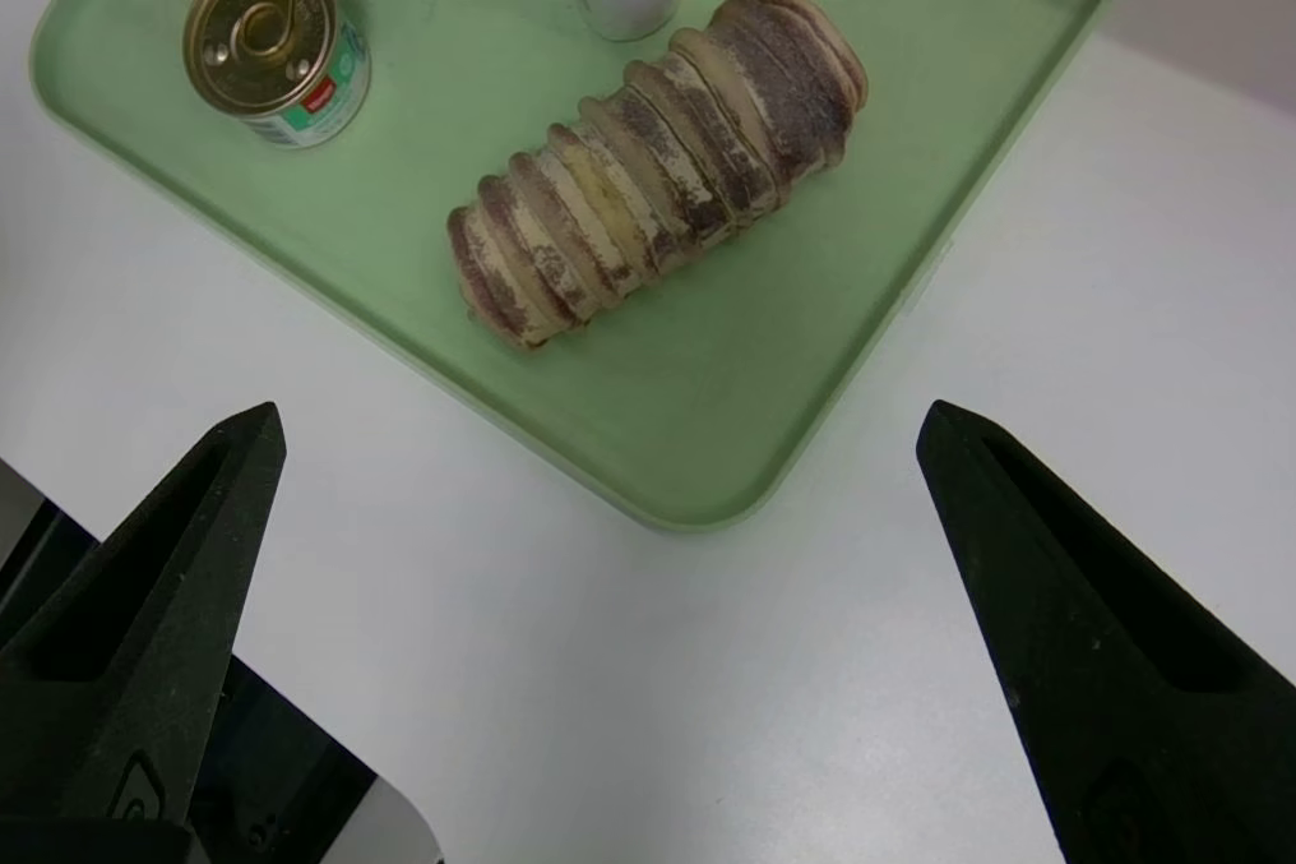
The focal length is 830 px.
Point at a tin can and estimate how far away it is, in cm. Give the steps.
Location: (279, 68)
Edge pixels: (188, 74), (369, 74)
Apparent size = 369 − 188 = 181 px
True size ≈ 7.0 cm
Distance from the camera = focal length × true size / apparent size = 830 × 7.0 / 181 = 32.1 cm
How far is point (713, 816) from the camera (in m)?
0.295
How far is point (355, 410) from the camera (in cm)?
33.7
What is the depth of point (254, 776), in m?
0.463
